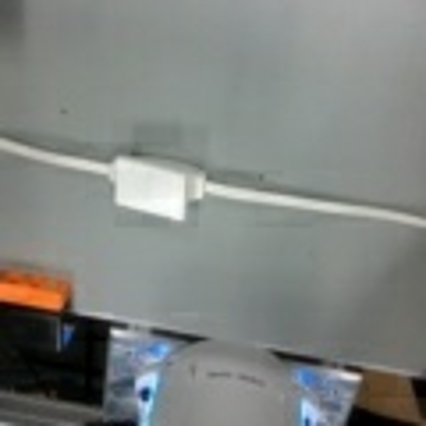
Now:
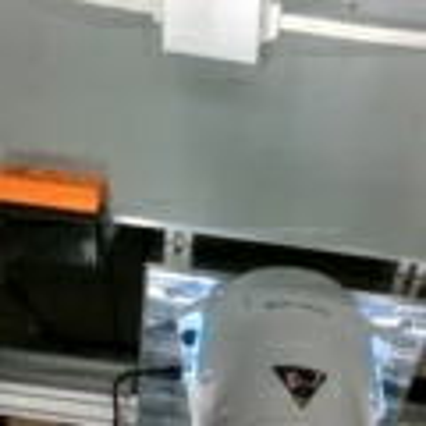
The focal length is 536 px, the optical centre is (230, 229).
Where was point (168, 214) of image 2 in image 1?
[121, 311]
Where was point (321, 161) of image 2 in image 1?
[242, 280]
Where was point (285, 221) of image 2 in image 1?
[215, 322]
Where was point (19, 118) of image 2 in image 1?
[4, 235]
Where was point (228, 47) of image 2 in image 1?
[164, 208]
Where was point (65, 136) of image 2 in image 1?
[40, 250]
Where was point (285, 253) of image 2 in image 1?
hidden
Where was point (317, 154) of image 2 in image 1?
[239, 274]
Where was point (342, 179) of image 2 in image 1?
[259, 294]
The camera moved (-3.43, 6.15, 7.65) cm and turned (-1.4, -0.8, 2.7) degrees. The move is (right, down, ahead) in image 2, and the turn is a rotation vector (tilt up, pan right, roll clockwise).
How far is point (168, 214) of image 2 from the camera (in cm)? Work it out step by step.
In image 1: (121, 311)
Lens distortion: small
With the camera's turn undone = (121, 311) rotated by (1.4, 0.8, -2.7) degrees = (133, 302)
Disparity in y = 302 - 214 = 88 px
Pixels from centre = 302 - 229 = 73 px
Depth = (focal length * move down - pixels from centre * move ahead) / disparity = (536 * 6.15 - 73 * 7.65) / 88 = (3296.4 - 558.45) / 88 = 2737.95 / 88 = 31.1 cm
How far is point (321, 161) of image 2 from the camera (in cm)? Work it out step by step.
In image 1: (242, 280)
Lens distortion: small
With the camera's turn undone = (242, 280) rotated by (1.4, 0.8, -2.7) degrees = (252, 266)
Disparity in y = 266 - 161 = 105 px
Pixels from centre = 266 - 229 = 37 px
Depth = (focal length * move down - pixels from centre * move ahead) / disparity = (536 * 6.15 - 37 * 7.65) / 105 = (3296.4 - 283.05) / 105 = 3013.35 / 105 = 28.7 cm
